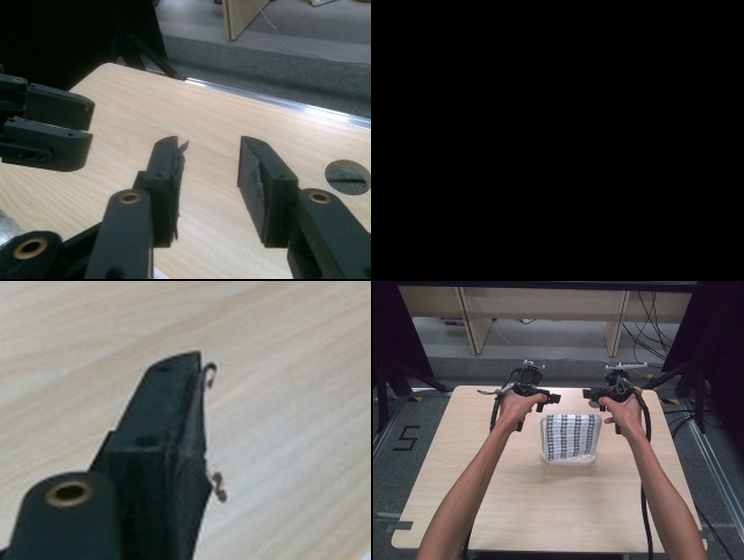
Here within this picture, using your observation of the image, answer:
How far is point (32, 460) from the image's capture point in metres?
0.301

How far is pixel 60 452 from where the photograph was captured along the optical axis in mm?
304

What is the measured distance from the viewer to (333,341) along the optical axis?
35.0 cm

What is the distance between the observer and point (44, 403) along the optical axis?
1.035 ft

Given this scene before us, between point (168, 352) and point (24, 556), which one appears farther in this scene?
point (168, 352)

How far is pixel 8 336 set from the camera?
1.090 feet

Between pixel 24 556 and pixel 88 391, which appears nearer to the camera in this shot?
pixel 24 556

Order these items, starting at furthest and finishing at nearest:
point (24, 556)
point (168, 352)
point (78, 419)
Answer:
point (168, 352), point (78, 419), point (24, 556)

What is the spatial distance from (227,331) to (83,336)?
0.087m

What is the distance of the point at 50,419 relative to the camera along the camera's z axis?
31.2cm

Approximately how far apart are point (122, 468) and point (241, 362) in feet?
0.876

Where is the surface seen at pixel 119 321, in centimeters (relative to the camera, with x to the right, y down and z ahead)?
(-3.9, -6.1, 34.3)

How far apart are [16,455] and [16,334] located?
0.245ft

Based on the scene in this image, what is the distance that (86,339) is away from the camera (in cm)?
33.6

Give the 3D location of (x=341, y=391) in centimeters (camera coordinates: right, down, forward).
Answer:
(9.6, -1.8, 33.5)

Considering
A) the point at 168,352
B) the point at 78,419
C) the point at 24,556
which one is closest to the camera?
the point at 24,556

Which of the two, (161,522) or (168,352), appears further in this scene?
(168,352)

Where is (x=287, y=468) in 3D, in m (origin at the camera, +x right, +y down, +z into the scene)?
(0.057, 0.026, 0.310)

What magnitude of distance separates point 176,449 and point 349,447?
0.257 meters

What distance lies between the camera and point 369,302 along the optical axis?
1.204 ft

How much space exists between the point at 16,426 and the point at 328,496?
6.69 inches

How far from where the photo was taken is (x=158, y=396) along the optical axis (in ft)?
0.295

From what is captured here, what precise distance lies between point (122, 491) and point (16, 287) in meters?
0.300
